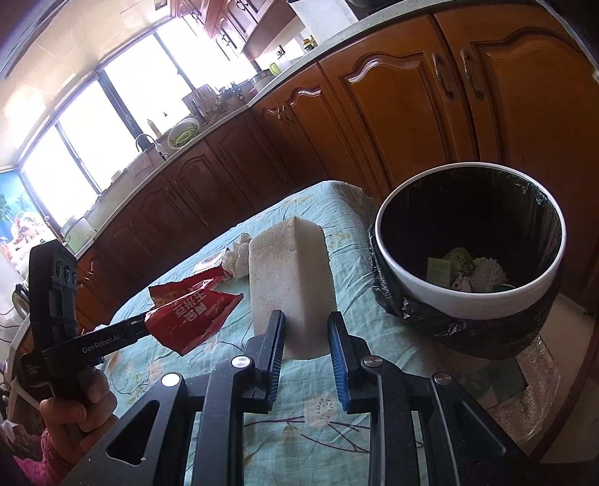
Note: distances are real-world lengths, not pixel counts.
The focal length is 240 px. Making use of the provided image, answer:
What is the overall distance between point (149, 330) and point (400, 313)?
0.194 metres

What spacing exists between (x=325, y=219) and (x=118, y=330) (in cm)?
28.8

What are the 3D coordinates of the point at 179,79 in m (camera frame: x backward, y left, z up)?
(-1.606, 1.130, 1.557)

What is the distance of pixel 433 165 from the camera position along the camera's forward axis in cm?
56.8

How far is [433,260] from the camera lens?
252mm

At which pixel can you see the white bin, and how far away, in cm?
(471, 295), 12.1 cm

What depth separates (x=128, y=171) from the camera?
1.563 m

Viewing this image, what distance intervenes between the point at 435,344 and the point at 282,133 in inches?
53.24

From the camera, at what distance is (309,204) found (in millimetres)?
400

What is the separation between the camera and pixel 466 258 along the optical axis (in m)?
0.282

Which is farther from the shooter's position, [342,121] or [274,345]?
[342,121]

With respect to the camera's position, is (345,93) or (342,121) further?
(342,121)

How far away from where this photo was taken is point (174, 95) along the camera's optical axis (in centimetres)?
163.7

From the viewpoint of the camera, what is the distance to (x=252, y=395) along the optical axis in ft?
0.212

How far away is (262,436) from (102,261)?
5.422 ft

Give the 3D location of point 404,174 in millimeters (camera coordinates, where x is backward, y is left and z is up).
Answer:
(-710, -349, 232)

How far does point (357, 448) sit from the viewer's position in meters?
0.110

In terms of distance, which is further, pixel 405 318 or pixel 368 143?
pixel 368 143

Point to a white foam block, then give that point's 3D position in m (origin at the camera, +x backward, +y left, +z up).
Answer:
(292,277), at (-0.119, 0.004, -0.018)
